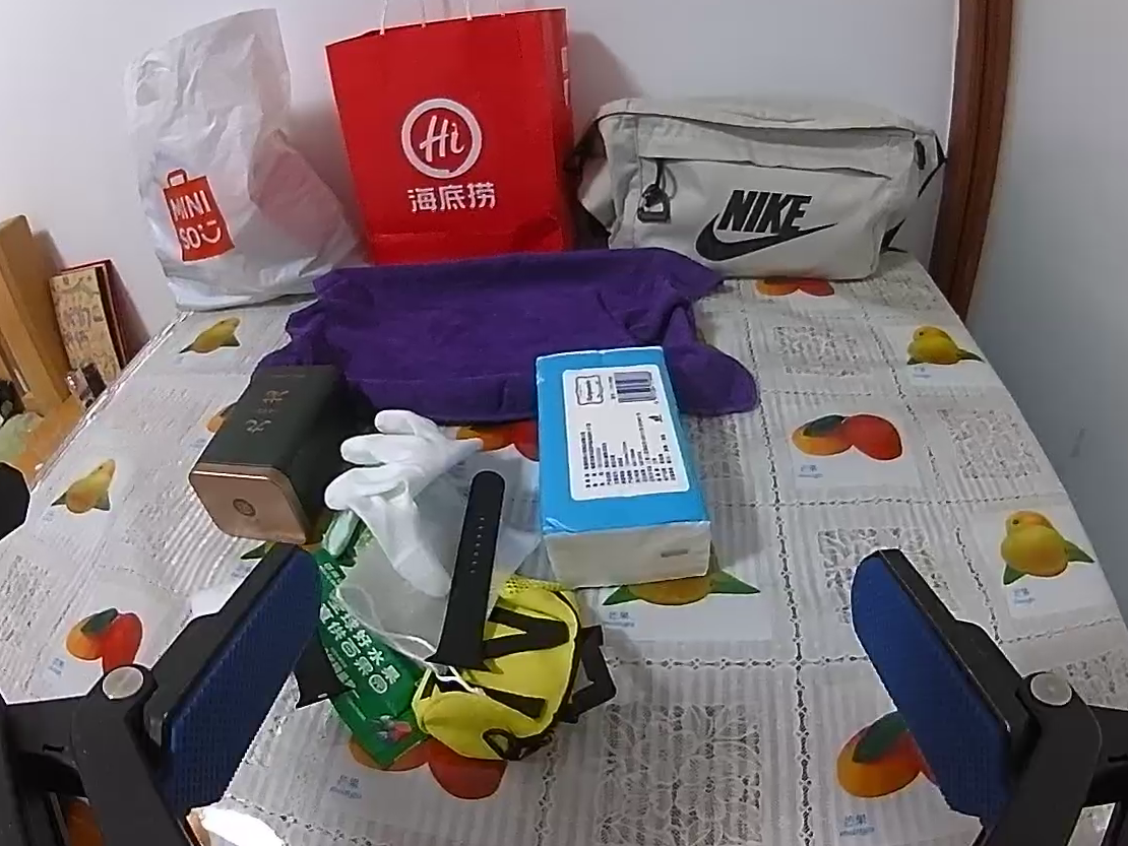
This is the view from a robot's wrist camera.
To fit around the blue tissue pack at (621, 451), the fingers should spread 9 cm.
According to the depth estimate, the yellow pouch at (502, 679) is 28 cm from the camera.
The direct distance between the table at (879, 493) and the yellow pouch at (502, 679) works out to 27 cm.
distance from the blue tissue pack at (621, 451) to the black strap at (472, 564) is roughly 11 cm
